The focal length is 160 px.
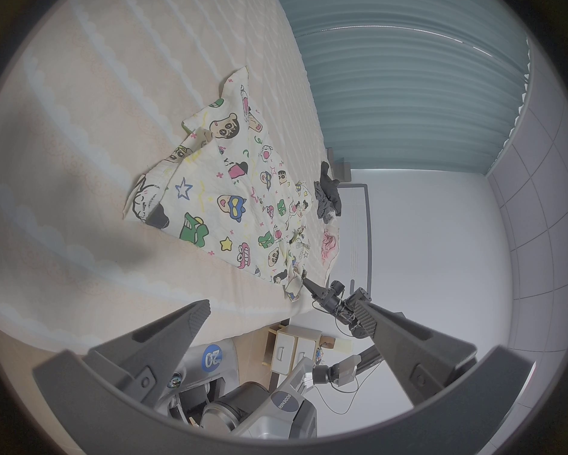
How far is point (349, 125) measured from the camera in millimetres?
1434

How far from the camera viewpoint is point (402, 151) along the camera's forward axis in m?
1.50

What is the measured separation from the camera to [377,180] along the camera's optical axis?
71.54 inches

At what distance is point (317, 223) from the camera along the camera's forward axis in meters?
0.97

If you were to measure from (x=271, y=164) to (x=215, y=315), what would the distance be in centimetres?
33.9

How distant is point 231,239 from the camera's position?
0.728 feet

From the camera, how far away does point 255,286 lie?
317 millimetres

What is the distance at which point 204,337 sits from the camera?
19.4 centimetres

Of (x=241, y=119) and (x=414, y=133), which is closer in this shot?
(x=241, y=119)

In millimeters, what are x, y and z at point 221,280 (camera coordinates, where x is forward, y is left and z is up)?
(227, 97, -83)

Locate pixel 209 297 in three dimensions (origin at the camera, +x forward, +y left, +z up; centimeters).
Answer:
(20.2, 10.7, -10.2)

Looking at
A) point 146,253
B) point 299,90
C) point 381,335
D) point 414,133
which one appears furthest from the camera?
point 414,133

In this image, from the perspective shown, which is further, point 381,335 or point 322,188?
point 322,188

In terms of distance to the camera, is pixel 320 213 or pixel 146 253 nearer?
pixel 146 253

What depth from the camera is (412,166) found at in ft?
5.41

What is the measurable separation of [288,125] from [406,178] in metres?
2.03

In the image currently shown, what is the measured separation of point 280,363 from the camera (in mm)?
1097

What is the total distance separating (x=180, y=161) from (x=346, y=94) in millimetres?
1675

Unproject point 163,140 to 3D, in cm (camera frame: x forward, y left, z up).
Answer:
(13.1, 13.3, 9.6)

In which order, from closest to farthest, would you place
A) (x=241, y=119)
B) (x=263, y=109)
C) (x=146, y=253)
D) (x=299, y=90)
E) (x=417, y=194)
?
(x=146, y=253) → (x=241, y=119) → (x=263, y=109) → (x=299, y=90) → (x=417, y=194)

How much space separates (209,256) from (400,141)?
6.985 feet

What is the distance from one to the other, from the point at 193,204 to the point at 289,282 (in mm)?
393

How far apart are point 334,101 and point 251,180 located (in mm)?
1565
